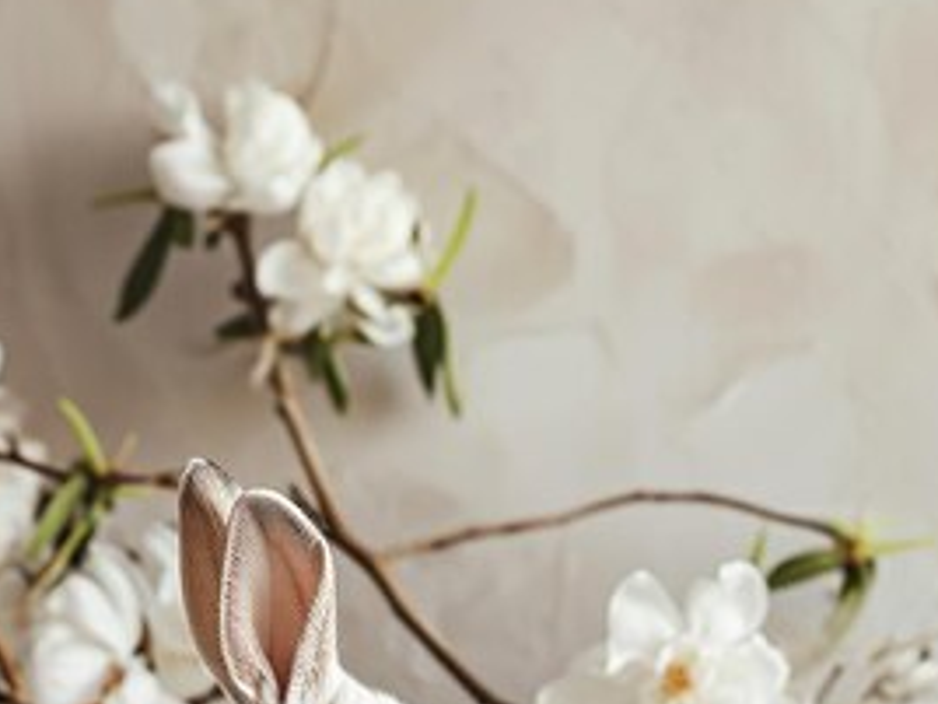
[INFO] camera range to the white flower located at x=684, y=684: 1.183 m
